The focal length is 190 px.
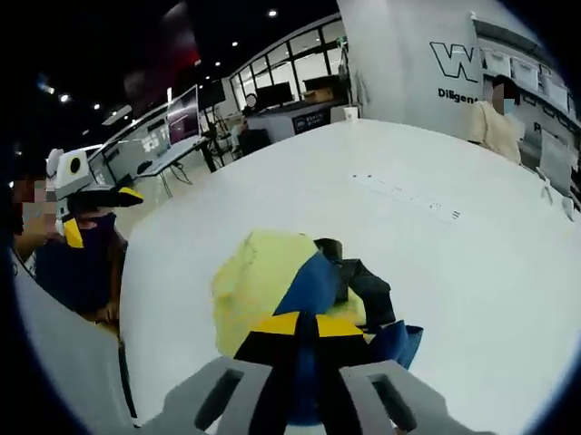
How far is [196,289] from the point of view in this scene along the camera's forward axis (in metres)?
0.252

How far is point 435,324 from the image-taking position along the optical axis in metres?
0.148

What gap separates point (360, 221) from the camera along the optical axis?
0.295m

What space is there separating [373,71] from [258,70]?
411.7cm

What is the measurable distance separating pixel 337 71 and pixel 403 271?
153.68 inches

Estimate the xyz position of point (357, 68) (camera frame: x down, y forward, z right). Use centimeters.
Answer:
(-200.8, 172.1, 71.5)

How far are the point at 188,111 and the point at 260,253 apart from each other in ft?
2.654

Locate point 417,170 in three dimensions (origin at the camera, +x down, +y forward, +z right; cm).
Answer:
(-13.4, 38.3, 27.8)

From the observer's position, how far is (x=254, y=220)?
1.166ft

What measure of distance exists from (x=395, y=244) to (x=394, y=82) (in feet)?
8.070

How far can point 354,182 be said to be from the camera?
1.272 feet

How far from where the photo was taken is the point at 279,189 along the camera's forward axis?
1.399 feet

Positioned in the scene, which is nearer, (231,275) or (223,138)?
(231,275)

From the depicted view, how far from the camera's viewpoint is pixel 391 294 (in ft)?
0.631

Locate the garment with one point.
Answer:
(259, 276)

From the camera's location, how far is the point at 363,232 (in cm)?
27.5

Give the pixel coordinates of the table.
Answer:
(472, 272)

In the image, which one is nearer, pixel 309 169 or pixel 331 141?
pixel 309 169

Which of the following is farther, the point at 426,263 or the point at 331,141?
the point at 331,141
